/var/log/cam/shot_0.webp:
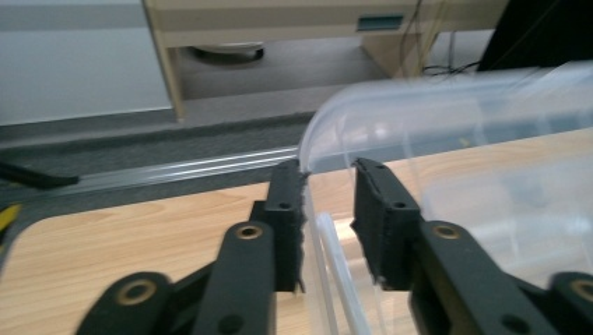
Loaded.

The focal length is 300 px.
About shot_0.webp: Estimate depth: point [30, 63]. Around 1.017 m.
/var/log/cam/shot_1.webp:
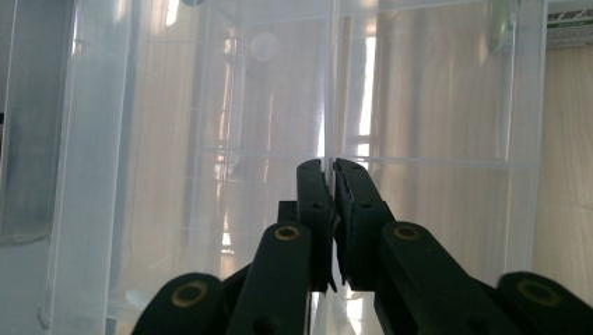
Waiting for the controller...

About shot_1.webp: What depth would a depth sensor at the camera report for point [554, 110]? Approximately 0.235 m.
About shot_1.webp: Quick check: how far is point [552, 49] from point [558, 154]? About 0.082 m, straight-line.
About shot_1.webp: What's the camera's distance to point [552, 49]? Roughly 0.236 m from the viewpoint.
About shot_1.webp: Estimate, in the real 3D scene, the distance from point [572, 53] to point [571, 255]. The distance is about 0.155 m.
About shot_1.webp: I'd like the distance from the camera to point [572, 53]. Somewhere near 0.232 m.
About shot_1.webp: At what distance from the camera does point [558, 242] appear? 0.232 m.
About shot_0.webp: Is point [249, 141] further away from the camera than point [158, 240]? yep
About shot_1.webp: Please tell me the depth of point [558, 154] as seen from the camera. Its depth is about 0.233 m.
